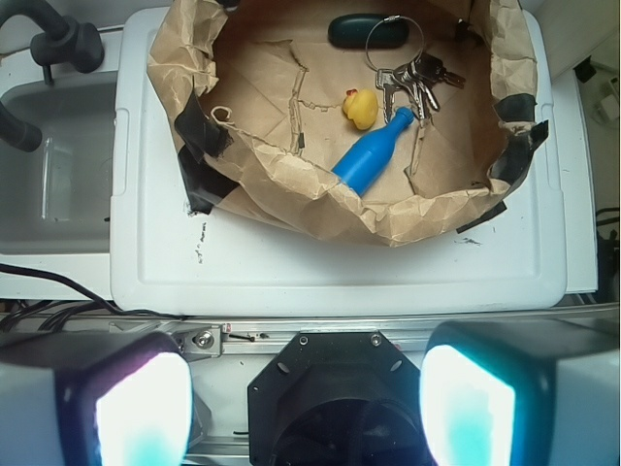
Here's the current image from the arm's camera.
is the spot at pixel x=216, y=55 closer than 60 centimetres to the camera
yes

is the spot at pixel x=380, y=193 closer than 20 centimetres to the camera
no

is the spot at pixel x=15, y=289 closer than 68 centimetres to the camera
yes

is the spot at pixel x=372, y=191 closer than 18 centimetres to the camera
no

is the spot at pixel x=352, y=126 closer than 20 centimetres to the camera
no

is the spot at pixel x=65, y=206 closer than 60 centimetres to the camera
yes

